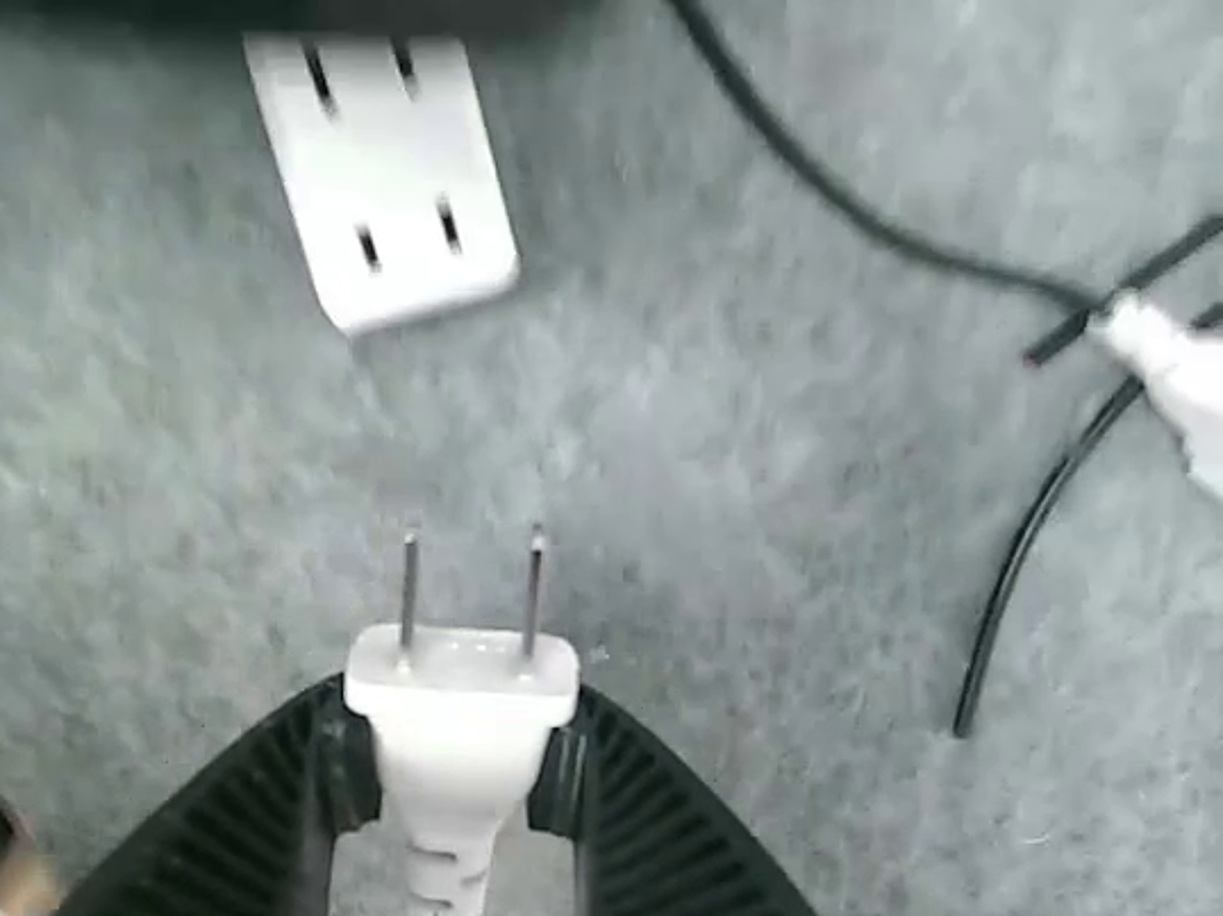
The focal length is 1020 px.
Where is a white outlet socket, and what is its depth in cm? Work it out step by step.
Pixel: (376, 126)
Opposite edges: (284, 190), (484, 136)
Span in pixels = sqrt((484 - 284)^2 + (190 - 136)^2) = 207 px
Physical span: about 2.9 cm
Depth = focal length * physical span / span in pixels = 1020 * 2.9 / 207 = 14.3 cm
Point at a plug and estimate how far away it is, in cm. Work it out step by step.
Pixel: (462, 705)
Opposite edges: (377, 755), (576, 701)
Span in pixels = sqrt((576 - 377)^2 + (755 - 701)^2) = 206 px
Physical span: about 2.3 cm
Depth = focal length * physical span / span in pixels = 1020 * 2.3 / 206 = 11.4 cm
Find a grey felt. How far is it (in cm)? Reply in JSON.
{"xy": [94, 487], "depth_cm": 17.2}
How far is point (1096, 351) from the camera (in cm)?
19.2
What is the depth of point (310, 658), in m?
0.19
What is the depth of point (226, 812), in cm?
9.8
